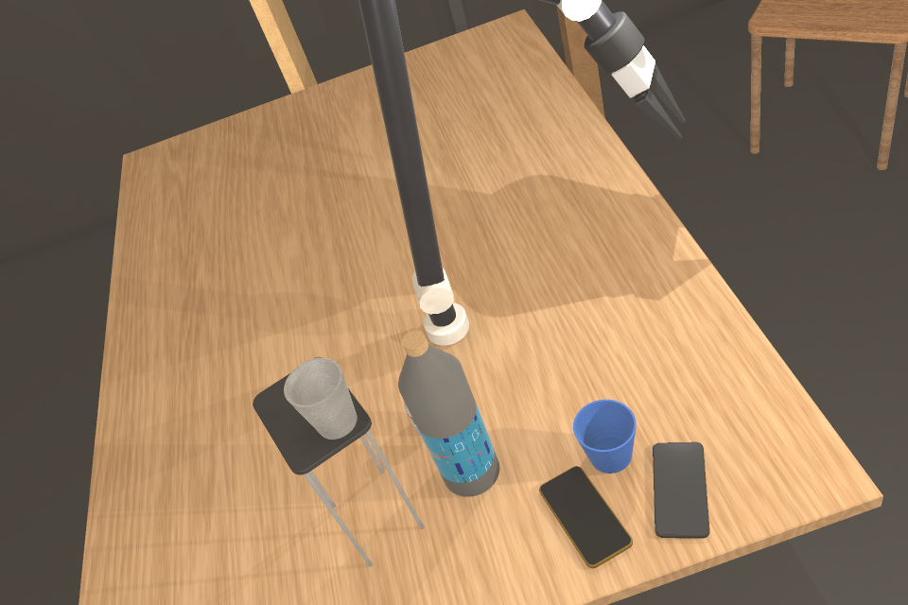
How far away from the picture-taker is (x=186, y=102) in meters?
3.098

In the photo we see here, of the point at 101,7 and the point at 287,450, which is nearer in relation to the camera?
the point at 287,450

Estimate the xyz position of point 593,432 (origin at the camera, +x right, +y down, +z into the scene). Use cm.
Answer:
(20.4, 19.0, 119.7)

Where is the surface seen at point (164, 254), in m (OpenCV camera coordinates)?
(-0.643, -0.106, 1.815)

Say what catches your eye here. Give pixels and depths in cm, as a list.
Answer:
- bottle (447, 417): 106.6 cm
- phone (680, 491): 112.0 cm

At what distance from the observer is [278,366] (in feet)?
4.885

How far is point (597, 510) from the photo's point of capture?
3.711 ft

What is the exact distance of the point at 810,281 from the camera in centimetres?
227.0

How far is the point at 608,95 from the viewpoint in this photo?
3.108 meters

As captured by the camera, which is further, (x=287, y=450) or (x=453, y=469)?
(x=453, y=469)

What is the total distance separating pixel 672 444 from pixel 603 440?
0.099 meters

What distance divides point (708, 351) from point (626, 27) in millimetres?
503

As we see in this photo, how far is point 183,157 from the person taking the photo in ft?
6.836

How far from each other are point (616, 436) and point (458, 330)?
0.338m

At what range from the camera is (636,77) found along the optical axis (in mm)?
1182

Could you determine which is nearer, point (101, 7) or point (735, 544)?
point (735, 544)

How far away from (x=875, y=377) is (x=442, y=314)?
124.6 centimetres

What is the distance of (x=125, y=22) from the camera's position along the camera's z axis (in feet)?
9.353
